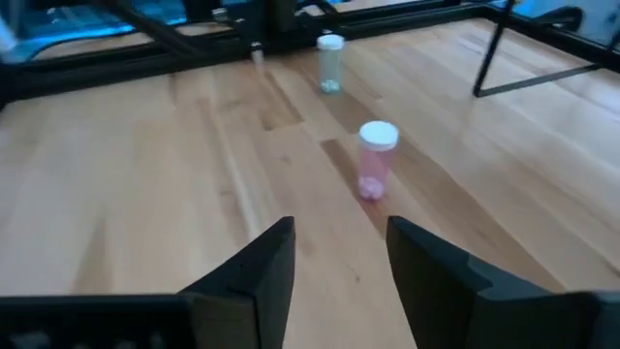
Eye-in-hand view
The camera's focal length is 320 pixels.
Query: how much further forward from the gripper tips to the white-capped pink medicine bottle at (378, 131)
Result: 12.1 cm.
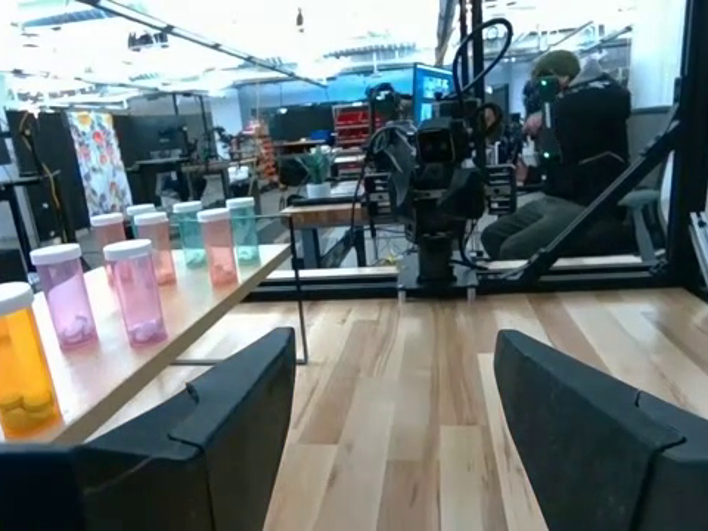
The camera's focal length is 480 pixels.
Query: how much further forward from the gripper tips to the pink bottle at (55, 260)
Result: 16.0 cm.
